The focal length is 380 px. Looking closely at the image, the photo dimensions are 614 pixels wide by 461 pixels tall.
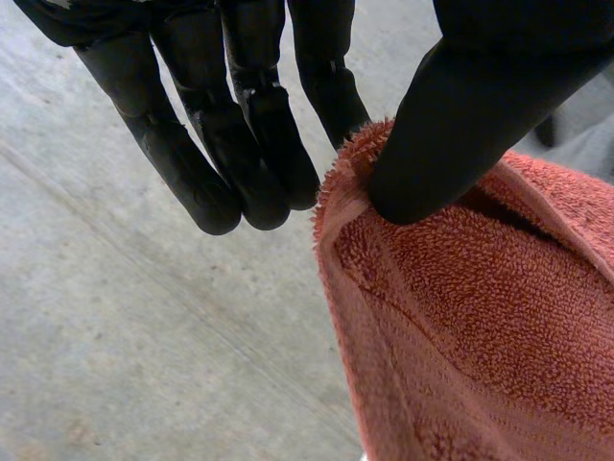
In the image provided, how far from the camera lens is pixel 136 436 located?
58.3cm

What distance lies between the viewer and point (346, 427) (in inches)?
27.04

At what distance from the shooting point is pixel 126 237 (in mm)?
682

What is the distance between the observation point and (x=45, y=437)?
55.0 centimetres

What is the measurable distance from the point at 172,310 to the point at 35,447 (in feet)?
0.865

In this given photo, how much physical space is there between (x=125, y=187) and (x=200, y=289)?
9.53 inches

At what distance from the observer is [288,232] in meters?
0.782

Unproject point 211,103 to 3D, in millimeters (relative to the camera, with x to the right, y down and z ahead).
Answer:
(-32, -44, 126)

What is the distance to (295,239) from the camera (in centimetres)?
78.2

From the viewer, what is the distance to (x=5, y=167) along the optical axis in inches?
25.88

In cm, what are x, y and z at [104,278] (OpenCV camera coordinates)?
(-35.3, 7.7, 64.9)

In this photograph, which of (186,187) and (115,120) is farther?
(115,120)

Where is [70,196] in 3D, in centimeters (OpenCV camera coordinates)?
(-42.9, -6.7, 67.6)

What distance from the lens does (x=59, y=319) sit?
0.608 meters

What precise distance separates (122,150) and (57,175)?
0.398 feet

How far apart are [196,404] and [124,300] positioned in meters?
0.217

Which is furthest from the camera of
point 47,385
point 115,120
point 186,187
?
point 115,120

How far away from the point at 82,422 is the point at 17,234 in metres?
0.326

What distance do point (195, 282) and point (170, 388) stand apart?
18.3 cm

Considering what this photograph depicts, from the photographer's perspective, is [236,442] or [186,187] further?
[236,442]

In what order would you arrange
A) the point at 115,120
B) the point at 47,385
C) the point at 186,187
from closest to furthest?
the point at 186,187
the point at 47,385
the point at 115,120

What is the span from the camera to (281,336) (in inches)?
27.89
